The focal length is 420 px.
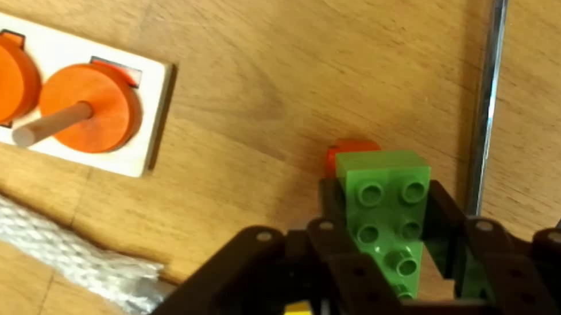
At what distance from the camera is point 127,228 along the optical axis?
0.213m

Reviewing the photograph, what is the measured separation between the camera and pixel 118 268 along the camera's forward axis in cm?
20.5

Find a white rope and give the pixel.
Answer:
[51, 241]

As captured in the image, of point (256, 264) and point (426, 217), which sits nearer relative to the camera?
point (256, 264)

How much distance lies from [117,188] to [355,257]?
14.2cm

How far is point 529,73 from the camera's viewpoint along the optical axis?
190 mm

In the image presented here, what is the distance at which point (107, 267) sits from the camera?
0.205 meters

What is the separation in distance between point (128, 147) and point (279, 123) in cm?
6.7

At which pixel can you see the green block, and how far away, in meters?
(386,216), 0.154 meters

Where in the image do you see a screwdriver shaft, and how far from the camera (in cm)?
(490, 86), 18.5 cm

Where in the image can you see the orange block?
(352,148)

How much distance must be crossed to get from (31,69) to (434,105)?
0.174 meters

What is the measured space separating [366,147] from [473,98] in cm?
5.6

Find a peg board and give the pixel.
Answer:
(134,155)

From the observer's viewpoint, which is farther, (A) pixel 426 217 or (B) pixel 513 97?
(B) pixel 513 97

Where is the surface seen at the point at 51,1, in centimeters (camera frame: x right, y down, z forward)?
(-9.6, -6.6, 18.3)

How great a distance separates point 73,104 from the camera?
17.3 cm

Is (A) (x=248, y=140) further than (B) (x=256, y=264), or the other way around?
(A) (x=248, y=140)

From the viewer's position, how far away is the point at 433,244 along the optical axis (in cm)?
15.4

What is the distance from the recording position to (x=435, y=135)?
19.9 centimetres

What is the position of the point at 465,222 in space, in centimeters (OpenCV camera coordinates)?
(5.8, 2.1, 13.0)

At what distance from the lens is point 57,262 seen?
0.200m
